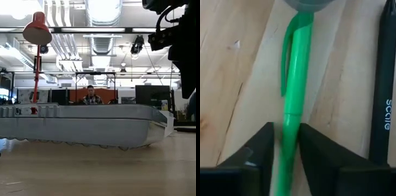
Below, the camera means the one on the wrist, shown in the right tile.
(1) What's the camera depth reading for pixel (372, 91) (metres)? Roughly is fine. Digits only.
Solution: 0.12
(2) In this picture, how far from the camera is pixel (308, 144) (metres)? Roughly is fine. Digits only.
Solution: 0.09
(3) How far away does the green marker near (292, 81) sit from the point where this was shot (metres)? Roughly is fine. Digits only.
Solution: 0.10
(4) What distance separates pixel (207, 70) from the camera (metres)? Roughly is fine. Digits only.
Solution: 0.10
(5) Depth estimate for pixel (311, 67), please. Measure in metres. Roughly is fine. Digits only.
Solution: 0.11
(6) How much distance separates the camera from pixel (266, 36) (metres)? Roughly is fine. Digits only.
Solution: 0.11
(7) Pixel (386, 135) — depth (metres)? Roughly is fine. Digits only.
Solution: 0.12
